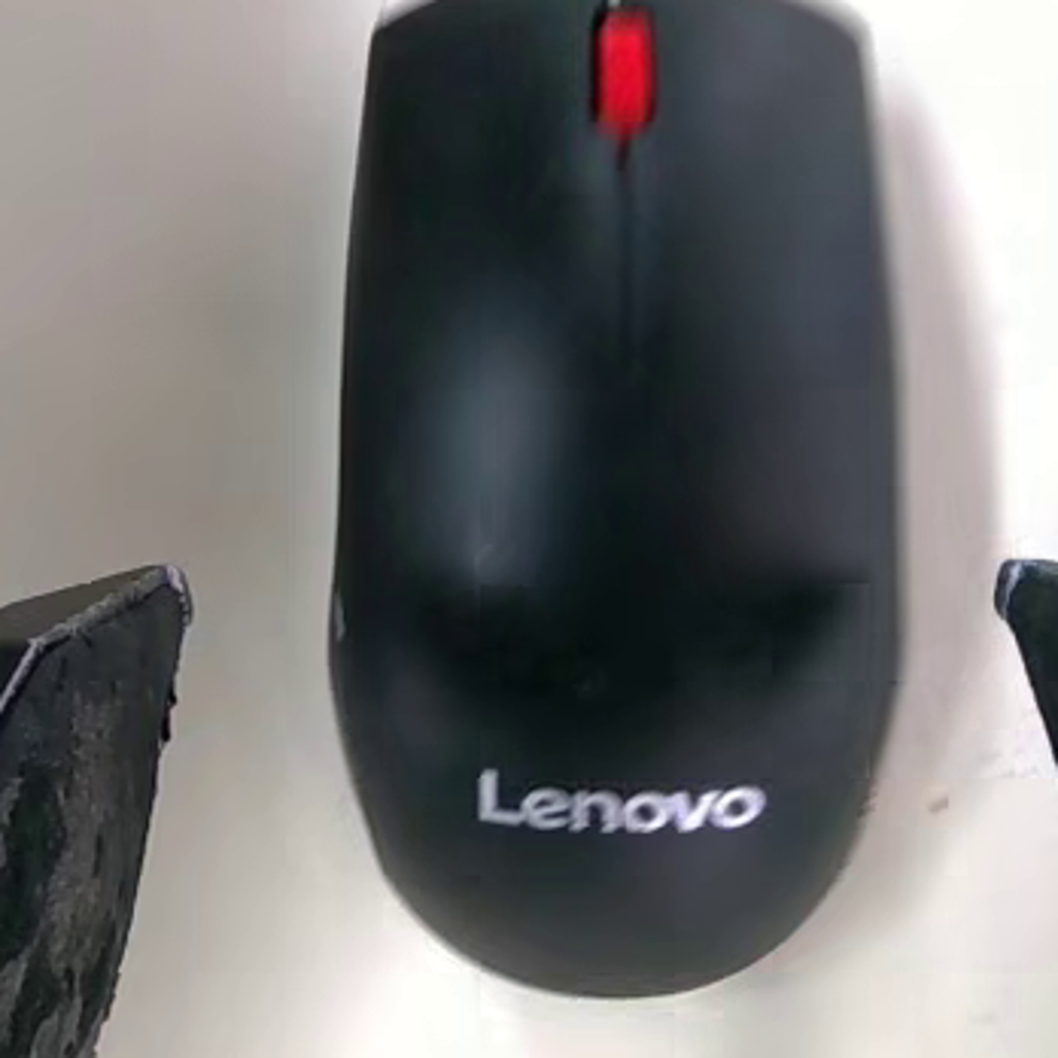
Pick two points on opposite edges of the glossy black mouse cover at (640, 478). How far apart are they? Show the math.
Actual size ≈ 5.6 cm
Edge pixels: (342, 478), (895, 478)
Apparent size = 895 - 342 = 553 px
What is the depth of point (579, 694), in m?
0.107
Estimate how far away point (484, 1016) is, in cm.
12.8
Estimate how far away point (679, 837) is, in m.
0.108
